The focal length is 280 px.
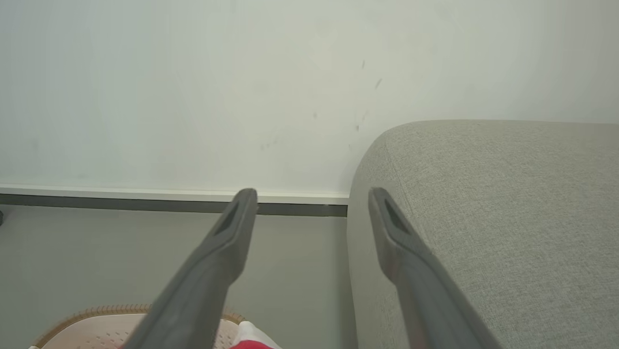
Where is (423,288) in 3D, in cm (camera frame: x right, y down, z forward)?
(2.8, 2.8, 6.7)

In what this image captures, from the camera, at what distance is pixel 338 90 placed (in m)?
0.553

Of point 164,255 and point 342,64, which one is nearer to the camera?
point 342,64

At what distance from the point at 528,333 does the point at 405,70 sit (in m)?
0.466

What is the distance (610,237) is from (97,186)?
929mm

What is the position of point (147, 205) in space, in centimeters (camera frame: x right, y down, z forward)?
(-41.5, 8.1, 73.6)

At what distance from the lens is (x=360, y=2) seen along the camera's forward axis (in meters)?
0.473

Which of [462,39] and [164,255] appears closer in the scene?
[462,39]

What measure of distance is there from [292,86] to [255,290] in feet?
1.340

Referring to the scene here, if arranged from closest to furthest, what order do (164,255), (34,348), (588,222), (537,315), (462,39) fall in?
(537,315) → (588,222) → (34,348) → (462,39) → (164,255)

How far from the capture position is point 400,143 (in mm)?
391

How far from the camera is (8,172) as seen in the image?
0.710 m

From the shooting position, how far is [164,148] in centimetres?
64.8

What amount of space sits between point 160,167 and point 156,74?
21.8 centimetres

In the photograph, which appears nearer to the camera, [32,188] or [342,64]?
[342,64]

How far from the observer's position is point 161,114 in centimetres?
60.4

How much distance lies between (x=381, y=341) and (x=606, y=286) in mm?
181

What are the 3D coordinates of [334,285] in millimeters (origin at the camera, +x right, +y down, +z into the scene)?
(52, 227, 567)

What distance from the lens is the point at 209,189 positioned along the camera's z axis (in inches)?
27.60

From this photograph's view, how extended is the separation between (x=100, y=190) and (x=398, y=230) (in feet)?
2.745

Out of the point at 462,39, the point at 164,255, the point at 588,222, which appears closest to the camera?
the point at 588,222

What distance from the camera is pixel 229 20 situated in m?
0.503
